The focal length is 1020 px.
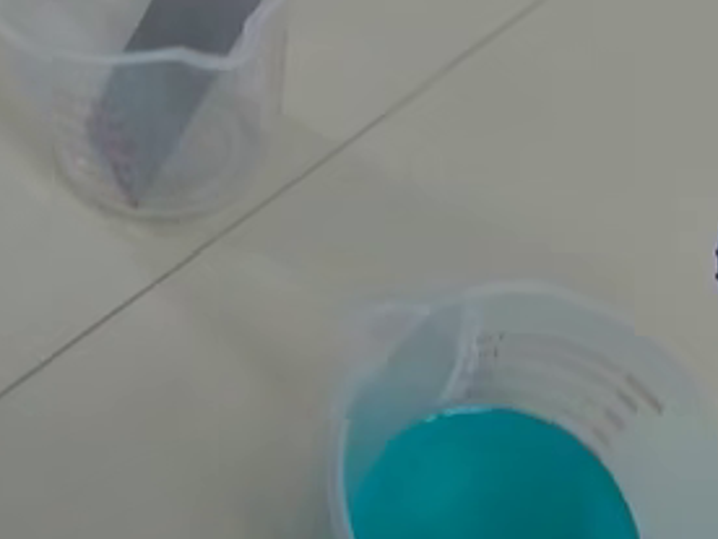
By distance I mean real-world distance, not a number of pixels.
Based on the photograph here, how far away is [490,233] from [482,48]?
8.6 centimetres

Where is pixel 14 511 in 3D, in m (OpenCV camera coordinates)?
(-0.098, 0.069, 0.297)

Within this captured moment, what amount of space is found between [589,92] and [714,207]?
65mm

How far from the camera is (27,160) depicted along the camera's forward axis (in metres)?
0.36

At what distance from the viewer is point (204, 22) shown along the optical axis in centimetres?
31.6

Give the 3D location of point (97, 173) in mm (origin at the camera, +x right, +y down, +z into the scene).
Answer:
(-82, -31, 324)

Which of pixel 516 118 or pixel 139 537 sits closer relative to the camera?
pixel 139 537

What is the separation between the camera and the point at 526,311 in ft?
0.82

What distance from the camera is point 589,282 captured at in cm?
34.7

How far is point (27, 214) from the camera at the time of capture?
1.138 ft

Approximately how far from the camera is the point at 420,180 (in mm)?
364

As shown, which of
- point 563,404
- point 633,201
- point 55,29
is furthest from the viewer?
point 633,201

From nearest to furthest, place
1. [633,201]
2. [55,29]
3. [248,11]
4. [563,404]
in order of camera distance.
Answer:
[563,404] < [248,11] < [55,29] < [633,201]

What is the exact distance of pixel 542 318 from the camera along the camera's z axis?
25.1 cm

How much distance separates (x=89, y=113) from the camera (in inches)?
11.46

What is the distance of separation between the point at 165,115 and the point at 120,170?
3.6 cm

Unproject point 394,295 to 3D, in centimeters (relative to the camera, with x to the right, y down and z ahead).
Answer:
(1.2, 0.8, 34.0)

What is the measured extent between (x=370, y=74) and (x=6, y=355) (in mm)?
166

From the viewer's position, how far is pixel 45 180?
0.35 meters

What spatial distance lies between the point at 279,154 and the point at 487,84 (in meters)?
0.09

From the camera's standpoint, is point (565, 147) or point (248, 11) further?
point (565, 147)

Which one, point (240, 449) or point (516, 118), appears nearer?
point (240, 449)

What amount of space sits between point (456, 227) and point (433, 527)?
0.11 meters
